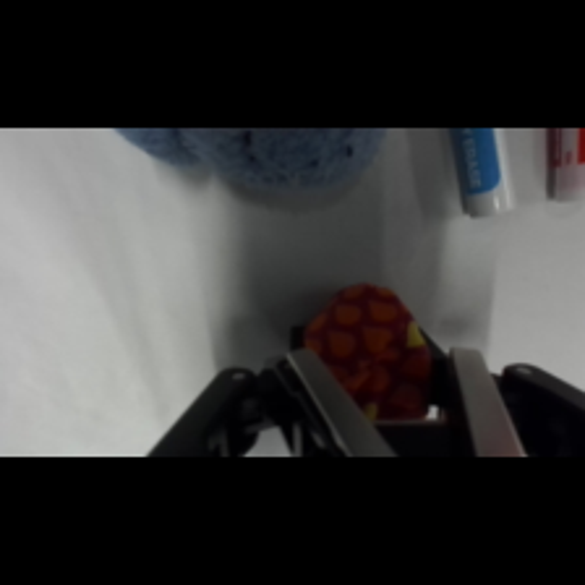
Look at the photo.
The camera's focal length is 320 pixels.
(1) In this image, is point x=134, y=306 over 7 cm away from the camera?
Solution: yes
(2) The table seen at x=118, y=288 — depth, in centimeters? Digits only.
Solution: 15.7
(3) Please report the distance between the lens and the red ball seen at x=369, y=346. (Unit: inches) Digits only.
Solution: 4.8
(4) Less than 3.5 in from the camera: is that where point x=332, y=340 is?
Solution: no
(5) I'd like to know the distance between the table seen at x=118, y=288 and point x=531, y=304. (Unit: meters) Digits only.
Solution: 0.211
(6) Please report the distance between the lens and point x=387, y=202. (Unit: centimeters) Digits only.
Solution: 14.9
